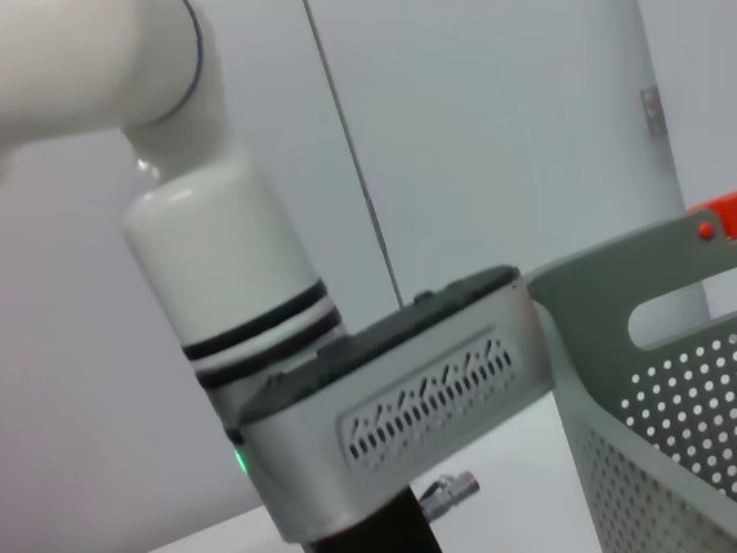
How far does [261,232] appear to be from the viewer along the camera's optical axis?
374 mm

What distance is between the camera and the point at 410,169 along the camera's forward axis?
0.82 meters

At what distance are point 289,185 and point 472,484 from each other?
301 mm

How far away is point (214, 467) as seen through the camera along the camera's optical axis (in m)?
0.83

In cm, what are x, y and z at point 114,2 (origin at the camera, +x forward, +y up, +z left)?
(34.7, 10.0, 9.2)

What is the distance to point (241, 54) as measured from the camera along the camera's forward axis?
0.78 metres

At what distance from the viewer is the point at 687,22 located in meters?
0.75

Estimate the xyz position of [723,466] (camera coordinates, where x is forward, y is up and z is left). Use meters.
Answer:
(0.514, -0.106, -0.199)

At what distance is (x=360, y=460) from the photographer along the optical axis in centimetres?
34.6

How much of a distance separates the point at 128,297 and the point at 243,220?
0.45 m

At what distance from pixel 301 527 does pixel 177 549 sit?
45.0 cm

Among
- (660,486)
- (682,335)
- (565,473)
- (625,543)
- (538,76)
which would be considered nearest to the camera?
(660,486)

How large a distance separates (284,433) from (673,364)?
255 millimetres

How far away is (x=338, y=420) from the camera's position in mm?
342

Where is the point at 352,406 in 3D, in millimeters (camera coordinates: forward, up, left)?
(344, -48, 6)

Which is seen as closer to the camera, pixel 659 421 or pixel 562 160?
pixel 659 421

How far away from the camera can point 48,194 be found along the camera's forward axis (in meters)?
0.78

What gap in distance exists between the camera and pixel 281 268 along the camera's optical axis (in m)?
0.38

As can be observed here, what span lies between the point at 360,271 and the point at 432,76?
7.19 inches

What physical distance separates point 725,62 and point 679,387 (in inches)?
13.26

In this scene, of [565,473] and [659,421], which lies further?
[565,473]

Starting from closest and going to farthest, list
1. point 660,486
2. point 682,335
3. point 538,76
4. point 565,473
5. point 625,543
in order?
1. point 660,486
2. point 625,543
3. point 682,335
4. point 565,473
5. point 538,76

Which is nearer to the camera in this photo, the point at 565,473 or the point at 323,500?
the point at 323,500
